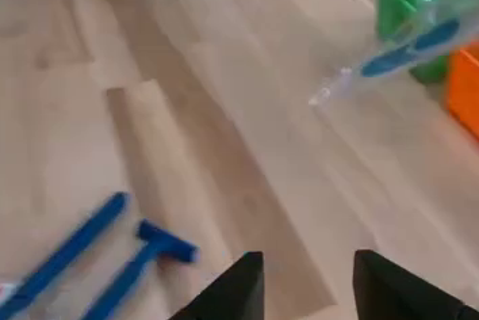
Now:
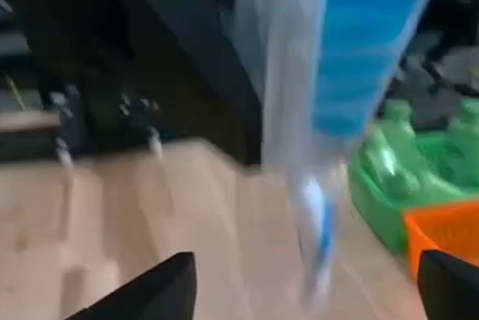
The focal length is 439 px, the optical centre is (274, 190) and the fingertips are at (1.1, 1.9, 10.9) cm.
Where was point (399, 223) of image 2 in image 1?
[439, 49]
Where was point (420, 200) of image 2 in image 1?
[462, 26]
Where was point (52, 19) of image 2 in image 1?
out of view
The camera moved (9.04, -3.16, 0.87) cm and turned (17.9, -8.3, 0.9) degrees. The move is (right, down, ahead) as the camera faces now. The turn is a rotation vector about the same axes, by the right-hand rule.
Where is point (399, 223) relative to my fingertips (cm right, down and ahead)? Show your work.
Same point in image 1: (439, 49)
Lens distortion: small
Without the rotation = (439, 49) rotated by (-17.9, 8.3, -0.9) degrees = (505, 183)
Disparity in x = 505 - 399 = 106 px
Pixels from centre = 505 - 274 = 231 px
Depth = (focal length · move right - pixels from centre · move ahead) / disparity = (439 · 9.04 - 231 · 0.87) / 106 = (3968.56 - 200.97) / 106 = 3767.59 / 106 = 35.5 cm
Right of the camera = (x - centre x) · depth / focal length = (399 - 274) · 35.5 / 439 = 10.1 cm
Down from the camera = (y - centre y) · depth / focal length = (223 - 190) · 35.5 / 439 = 2.7 cm
Offset = (right, down, depth) - fingertips = (10.1, 2.7, 35.5) - (1.1, 1.9, 10.9) = (9.0, 0.8, 24.6) cm
Between the fingers? no
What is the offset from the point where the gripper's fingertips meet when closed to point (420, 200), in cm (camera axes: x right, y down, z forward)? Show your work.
Same point in image 1: (462, 26)
Lens distortion: small
Without the rotation = (462, 26) rotated by (-17.9, 8.3, -0.9) degrees = (526, 161)
Disparity in x = 526 - 420 = 106 px
Pixels from centre = 526 - 274 = 252 px
Depth = (focal length · move right - pixels from centre · move ahead) / disparity = (439 · 9.04 - 252 · 0.87) / 106 = (3968.56 - 219.24) / 106 = 3749.32 / 106 = 35.4 cm
Right of the camera = (x - centre x) · depth / focal length = (420 - 274) · 35.4 / 439 = 11.8 cm
Down from the camera = (y - centre y) · depth / focal length = (200 - 190) · 35.4 / 439 = 0.8 cm
Offset = (right, down, depth) - fingertips = (11.8, 0.8, 35.4) - (1.1, 1.9, 10.9) = (10.7, -1.1, 24.5) cm
Between the fingers? no
